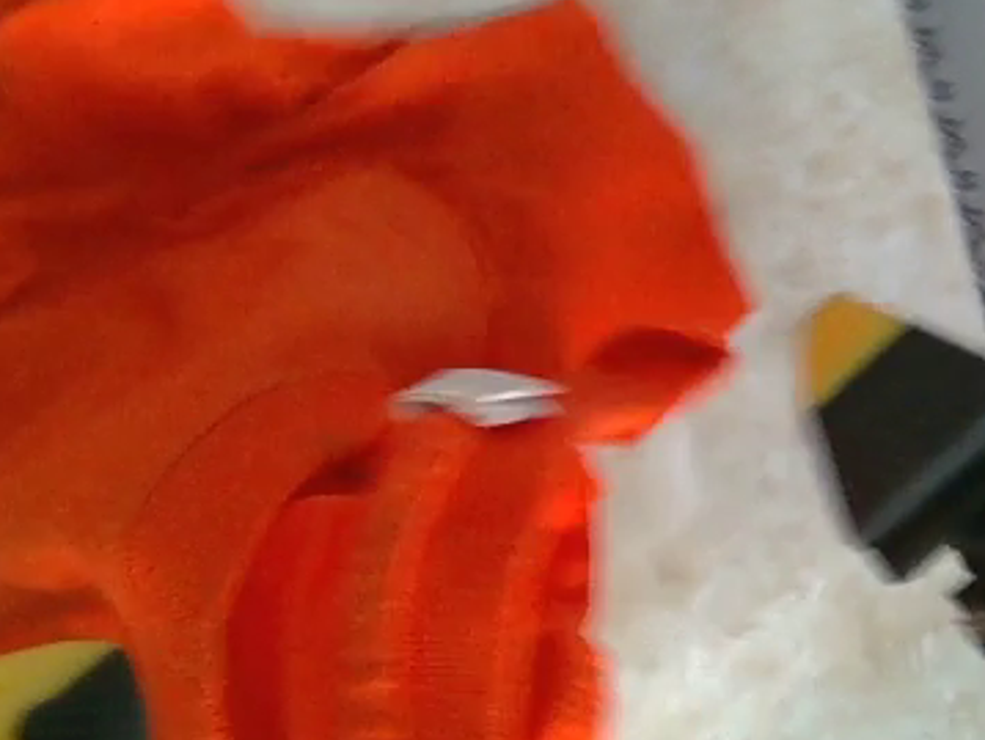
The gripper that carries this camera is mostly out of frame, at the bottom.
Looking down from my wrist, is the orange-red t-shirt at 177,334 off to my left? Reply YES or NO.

YES

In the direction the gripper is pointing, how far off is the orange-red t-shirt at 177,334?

20.1 centimetres

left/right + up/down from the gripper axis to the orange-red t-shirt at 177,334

12.8 centimetres left, 6.7 centimetres down

